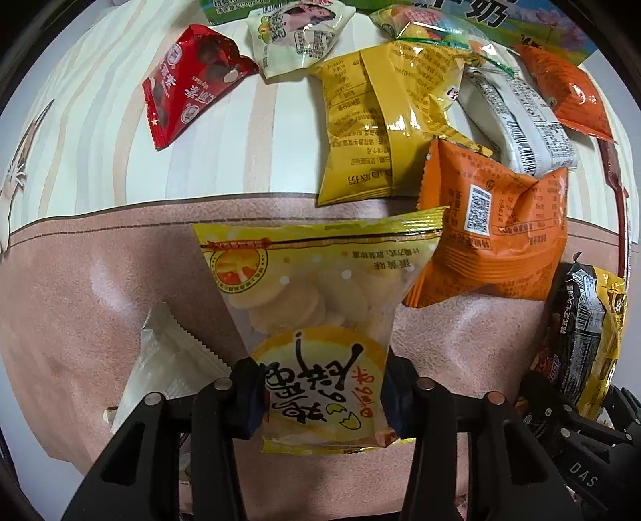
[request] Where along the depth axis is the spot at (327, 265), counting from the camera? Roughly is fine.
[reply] Around 3 in
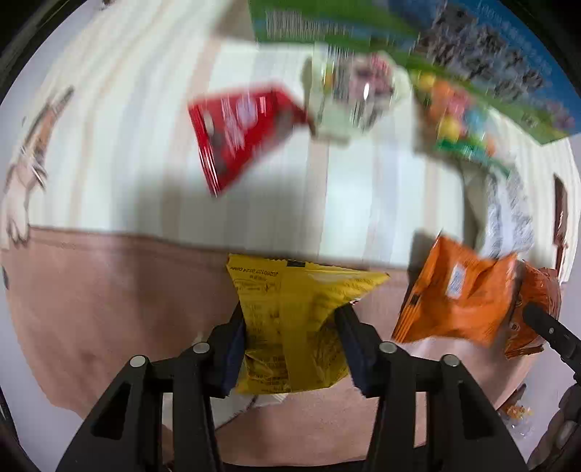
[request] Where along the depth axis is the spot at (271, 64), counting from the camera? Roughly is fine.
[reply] Around 4 in
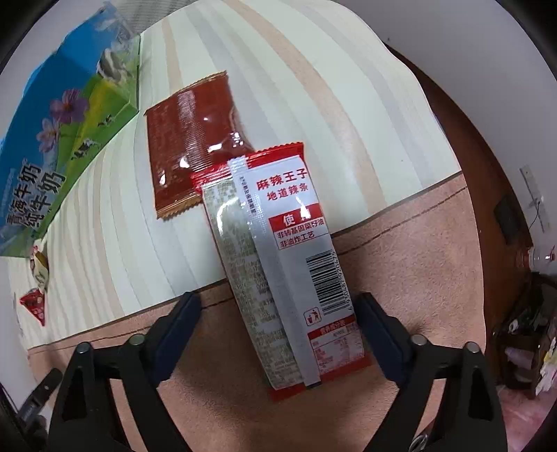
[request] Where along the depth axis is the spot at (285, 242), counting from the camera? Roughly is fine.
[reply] Around 4 in
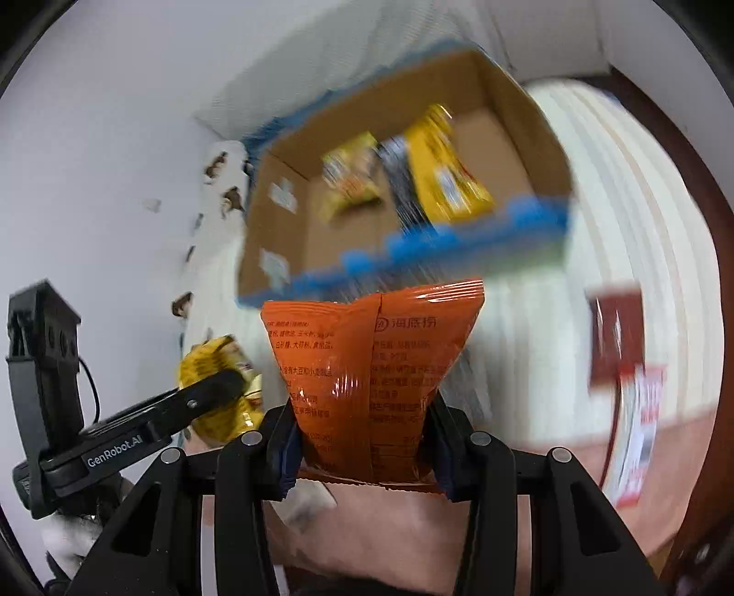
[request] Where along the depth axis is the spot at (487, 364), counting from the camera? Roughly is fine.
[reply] Around 10 in
